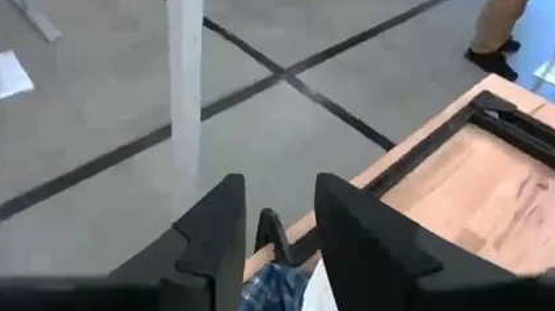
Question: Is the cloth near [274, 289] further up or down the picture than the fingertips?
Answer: Down

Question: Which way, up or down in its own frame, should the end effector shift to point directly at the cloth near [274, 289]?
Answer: Down

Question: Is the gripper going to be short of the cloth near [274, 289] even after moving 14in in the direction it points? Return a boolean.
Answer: False

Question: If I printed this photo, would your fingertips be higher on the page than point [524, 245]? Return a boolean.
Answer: True

